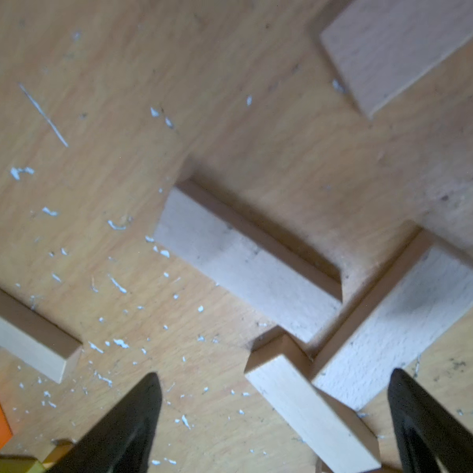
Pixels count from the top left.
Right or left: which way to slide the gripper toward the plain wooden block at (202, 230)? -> Left
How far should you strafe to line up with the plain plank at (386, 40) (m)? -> Right by 0.036 m
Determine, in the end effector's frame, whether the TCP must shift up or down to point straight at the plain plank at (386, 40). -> Up
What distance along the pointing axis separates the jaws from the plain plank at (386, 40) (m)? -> 0.034 m
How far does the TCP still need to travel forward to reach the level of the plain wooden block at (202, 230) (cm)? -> 4.2 cm
